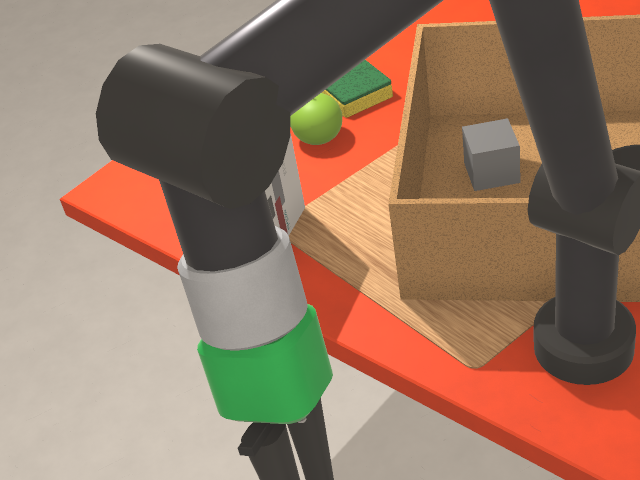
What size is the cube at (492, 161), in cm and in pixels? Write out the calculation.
Physical size ≈ 6.8 cm
Edge pixels: (486, 122), (497, 186)
Size in the image = √((497 - 486)² + (186 - 122)²) = 65 px
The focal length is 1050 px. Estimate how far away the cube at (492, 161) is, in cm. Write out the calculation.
Distance from the camera = focal length × physical size / size in the image = 1050 × 6.8 / 65 = 109.8 cm
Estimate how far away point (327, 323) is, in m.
0.999
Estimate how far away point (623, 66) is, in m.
1.133
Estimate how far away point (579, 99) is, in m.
0.674
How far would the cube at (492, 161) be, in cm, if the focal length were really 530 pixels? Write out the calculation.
Distance from the camera = focal length × physical size / size in the image = 530 × 6.8 / 65 = 55.4 cm
